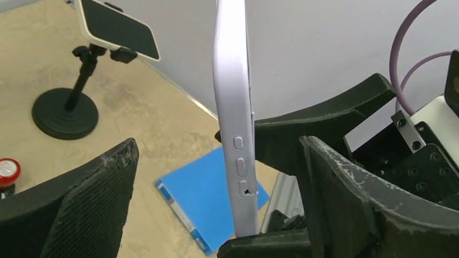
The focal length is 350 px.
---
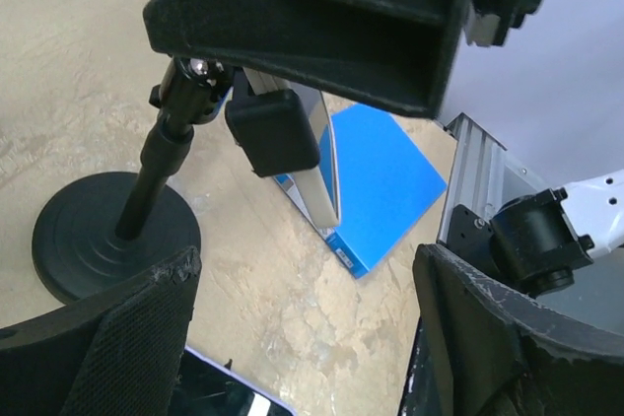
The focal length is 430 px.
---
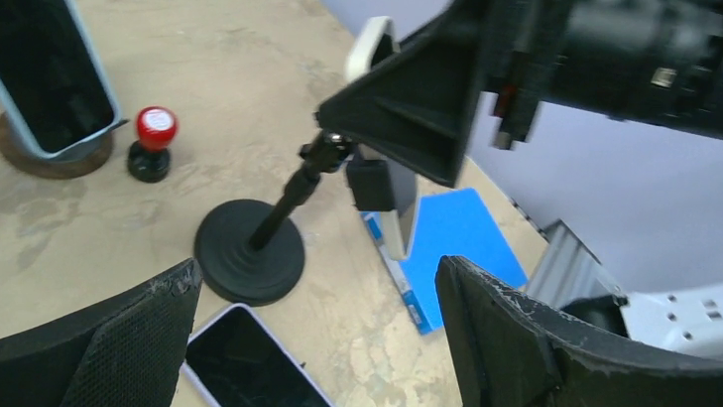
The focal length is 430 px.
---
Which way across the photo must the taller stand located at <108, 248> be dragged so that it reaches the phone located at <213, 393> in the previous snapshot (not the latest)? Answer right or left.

right

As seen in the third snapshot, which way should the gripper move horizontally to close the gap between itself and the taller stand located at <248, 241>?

left

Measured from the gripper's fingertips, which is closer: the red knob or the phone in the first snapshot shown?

the phone

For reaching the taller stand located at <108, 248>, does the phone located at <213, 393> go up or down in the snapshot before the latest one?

up

